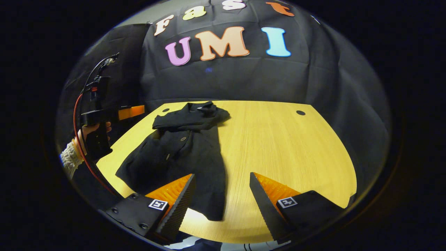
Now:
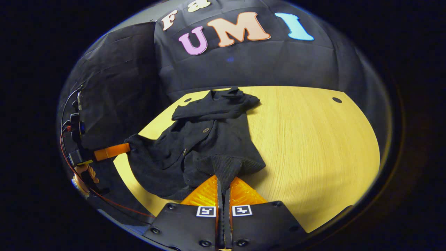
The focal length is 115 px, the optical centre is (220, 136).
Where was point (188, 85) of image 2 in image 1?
[166, 95]
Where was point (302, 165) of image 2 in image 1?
[261, 167]
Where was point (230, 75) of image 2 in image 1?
[206, 88]
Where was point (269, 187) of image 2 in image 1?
[234, 182]
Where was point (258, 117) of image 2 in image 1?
[227, 129]
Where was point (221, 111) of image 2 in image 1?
[196, 123]
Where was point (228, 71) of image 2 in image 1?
[204, 84]
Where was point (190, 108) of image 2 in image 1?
[168, 119]
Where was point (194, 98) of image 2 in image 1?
[172, 109]
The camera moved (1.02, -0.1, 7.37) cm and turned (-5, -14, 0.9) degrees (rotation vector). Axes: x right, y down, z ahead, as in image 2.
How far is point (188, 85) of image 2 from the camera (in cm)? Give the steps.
In image 1: (166, 95)
Lens distortion: too large to triangulate
Depth ≈ 93.3 cm
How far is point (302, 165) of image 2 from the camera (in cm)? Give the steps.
In image 1: (261, 167)
Lens distortion: too large to triangulate
Depth ≈ 18.8 cm
